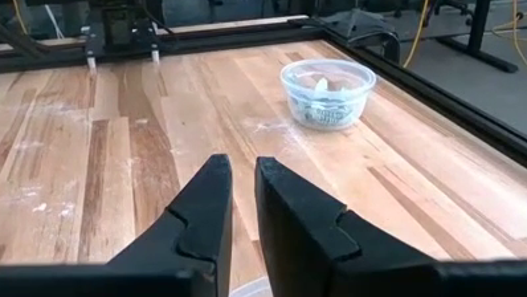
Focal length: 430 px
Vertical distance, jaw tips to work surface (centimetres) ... 18.0
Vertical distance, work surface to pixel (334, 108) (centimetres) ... 2.9
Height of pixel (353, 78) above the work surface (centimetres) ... 3.9
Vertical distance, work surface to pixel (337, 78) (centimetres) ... 3.5
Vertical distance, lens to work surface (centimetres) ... 24.3
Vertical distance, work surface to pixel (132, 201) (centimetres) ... 0.0
